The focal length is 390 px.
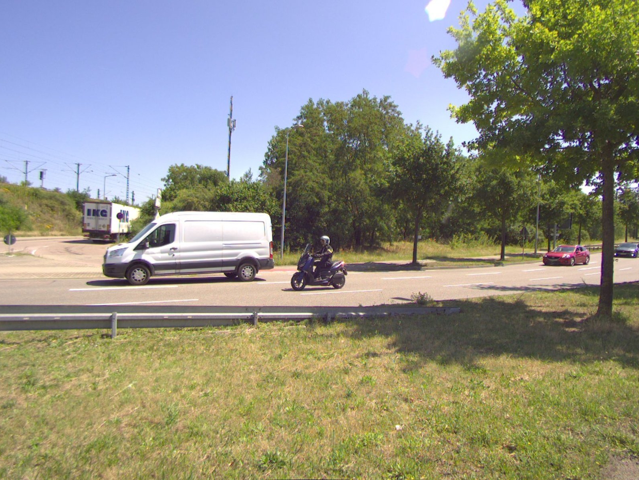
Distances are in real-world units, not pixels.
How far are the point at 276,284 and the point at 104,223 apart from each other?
31308 millimetres

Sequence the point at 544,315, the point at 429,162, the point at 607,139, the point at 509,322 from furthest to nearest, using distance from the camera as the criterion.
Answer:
the point at 429,162 → the point at 544,315 → the point at 509,322 → the point at 607,139

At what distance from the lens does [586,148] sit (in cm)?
769

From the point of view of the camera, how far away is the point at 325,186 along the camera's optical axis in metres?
32.8

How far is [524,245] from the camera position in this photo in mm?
46442

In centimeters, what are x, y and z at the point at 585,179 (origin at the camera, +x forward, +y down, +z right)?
(968, -141, 643)

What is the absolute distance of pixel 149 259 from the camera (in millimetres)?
12864

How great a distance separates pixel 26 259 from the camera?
19.3 m

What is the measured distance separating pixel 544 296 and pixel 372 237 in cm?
2705

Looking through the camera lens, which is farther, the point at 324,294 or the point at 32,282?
the point at 32,282

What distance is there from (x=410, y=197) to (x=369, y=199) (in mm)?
10427

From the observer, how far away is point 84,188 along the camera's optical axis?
208ft

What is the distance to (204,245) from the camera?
13.8 m

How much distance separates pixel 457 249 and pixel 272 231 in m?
26.7

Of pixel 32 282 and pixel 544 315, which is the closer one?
pixel 544 315

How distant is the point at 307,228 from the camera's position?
33.1 meters

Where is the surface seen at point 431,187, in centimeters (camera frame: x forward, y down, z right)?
(2412, -308, 682)

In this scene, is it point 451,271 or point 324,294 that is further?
point 451,271

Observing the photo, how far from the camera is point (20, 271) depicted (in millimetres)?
14587

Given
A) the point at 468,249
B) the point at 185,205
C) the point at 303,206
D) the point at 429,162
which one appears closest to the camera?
the point at 429,162

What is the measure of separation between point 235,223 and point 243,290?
369cm

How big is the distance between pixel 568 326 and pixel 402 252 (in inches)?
997

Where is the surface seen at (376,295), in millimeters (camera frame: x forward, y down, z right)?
(10808, 1455, 1540)
